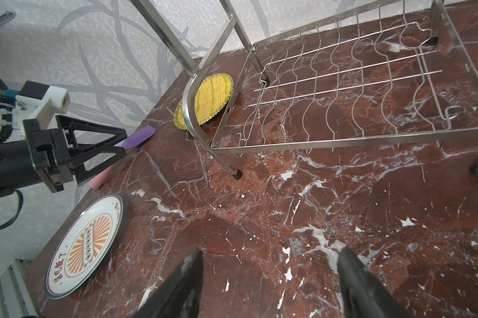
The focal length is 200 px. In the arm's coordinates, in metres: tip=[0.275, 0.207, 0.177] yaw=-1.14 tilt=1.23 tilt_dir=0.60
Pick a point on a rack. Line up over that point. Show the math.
Rack: pixel (382, 96)
Where the gripper would land: (334, 298)
Error right in the image: about 0.129 m
Error up in the image: about 0.238 m
Image right, in the arm's axes = (cos(yaw), sin(yaw)) = (cos(-1.14), sin(-1.14)) = (0.418, -0.909)
Image up, in the arm's axes = (-sin(yaw), cos(yaw)) = (0.909, 0.418)
Move = error right * image right + error up * image up = 0.129 * (0.418, -0.909) + 0.238 * (0.909, 0.418) = (0.270, -0.018) m
New position = tip + move = (0.275, 0.207) + (0.270, -0.018) = (0.545, 0.189) m
Distance to move = sqrt(0.270^2 + (-0.018)^2) = 0.271 m
Lined up before moving (within 0.02 m)? 0.271 >= 0.02, so no
